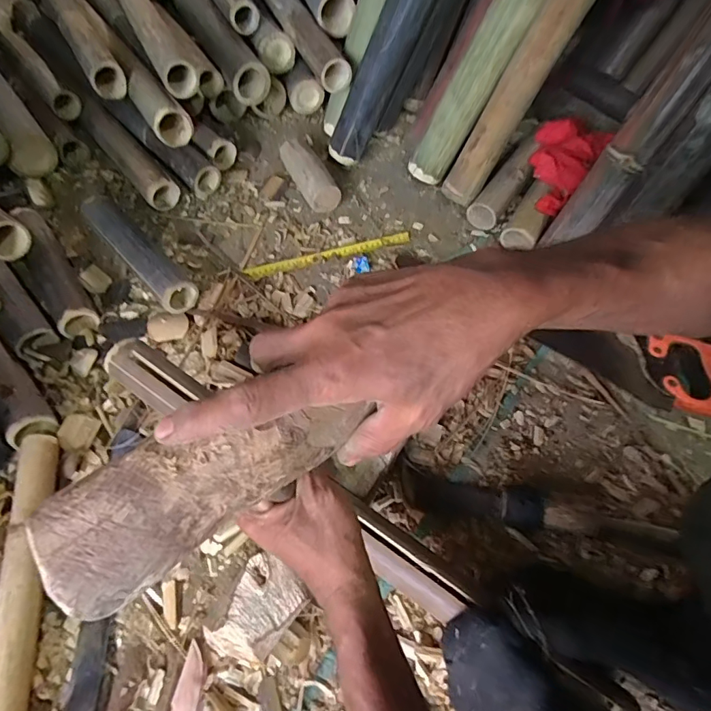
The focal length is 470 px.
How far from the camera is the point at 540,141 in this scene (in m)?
0.803

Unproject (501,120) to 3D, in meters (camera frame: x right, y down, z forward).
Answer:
(0.231, -0.372, 0.738)

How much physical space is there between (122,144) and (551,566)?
0.936 m

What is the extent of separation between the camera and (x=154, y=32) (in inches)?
27.66

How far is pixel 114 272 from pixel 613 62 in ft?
3.516

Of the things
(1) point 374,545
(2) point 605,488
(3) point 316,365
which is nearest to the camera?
(3) point 316,365

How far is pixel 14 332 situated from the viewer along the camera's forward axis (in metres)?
0.660

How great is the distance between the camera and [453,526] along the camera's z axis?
0.572 metres

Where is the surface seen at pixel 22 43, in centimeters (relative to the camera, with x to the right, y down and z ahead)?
(-66.0, -61.8, 92.5)

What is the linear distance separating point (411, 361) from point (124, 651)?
488 millimetres

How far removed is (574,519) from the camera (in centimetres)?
54.2

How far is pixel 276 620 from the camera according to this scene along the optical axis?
478mm

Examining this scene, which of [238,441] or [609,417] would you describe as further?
[609,417]

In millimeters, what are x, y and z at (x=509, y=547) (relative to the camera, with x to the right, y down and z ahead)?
(184, 230, 557)

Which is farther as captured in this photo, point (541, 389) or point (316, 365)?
point (541, 389)

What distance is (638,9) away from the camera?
858mm

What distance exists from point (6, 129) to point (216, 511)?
0.858 m

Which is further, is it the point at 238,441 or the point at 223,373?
the point at 223,373

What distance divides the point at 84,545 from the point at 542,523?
0.488m

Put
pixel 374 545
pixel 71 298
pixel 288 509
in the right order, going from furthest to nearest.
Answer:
pixel 71 298, pixel 374 545, pixel 288 509

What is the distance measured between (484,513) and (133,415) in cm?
46.7

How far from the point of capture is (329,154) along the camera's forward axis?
2.903ft

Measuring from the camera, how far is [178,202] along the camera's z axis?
0.830 metres
